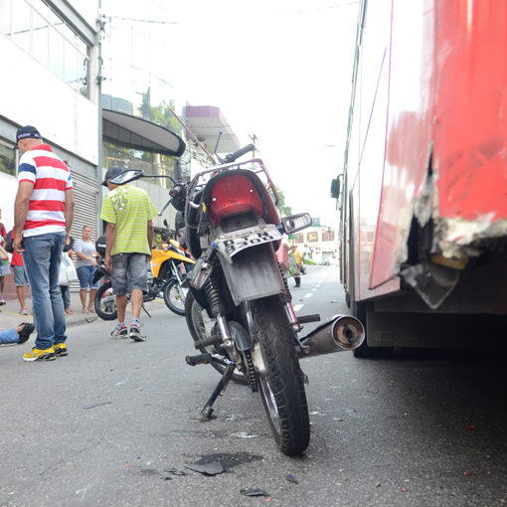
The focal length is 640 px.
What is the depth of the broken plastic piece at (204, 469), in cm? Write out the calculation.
Edge pixels: (187, 468), (222, 465)
True size ≈ 13.2 cm
Size in pixels = √((222 − 187)² + (468 − 465)²) = 35 px
Depth = focal length × true size / size in pixels = 640 × 13.2 / 35 = 241.4 cm
